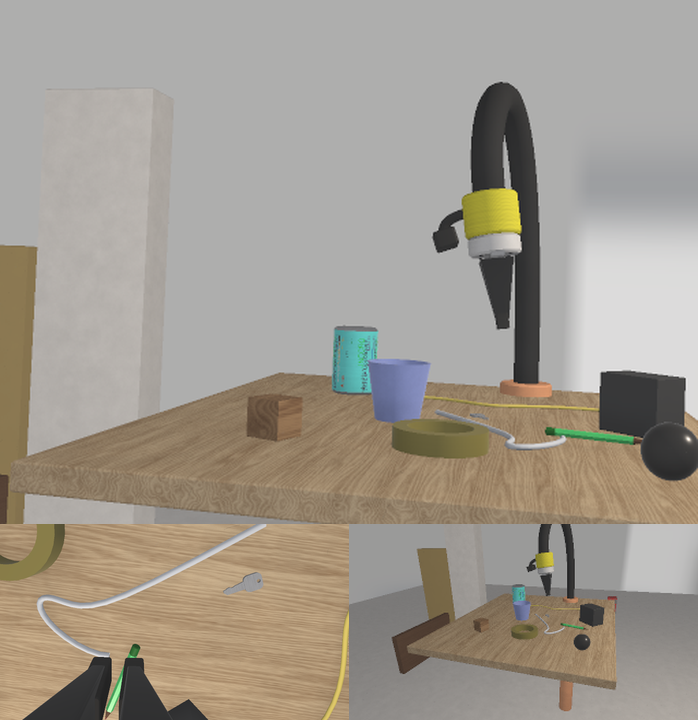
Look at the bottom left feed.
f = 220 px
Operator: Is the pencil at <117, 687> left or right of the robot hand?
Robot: Confirmed: left.
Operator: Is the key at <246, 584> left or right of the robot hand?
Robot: Confirmed: right.
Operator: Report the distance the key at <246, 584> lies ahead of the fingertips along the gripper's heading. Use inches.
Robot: Roughly 4.6 inches ahead of the tips.
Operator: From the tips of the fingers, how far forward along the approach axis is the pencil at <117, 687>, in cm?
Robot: Around 13.9 centimetres to go.
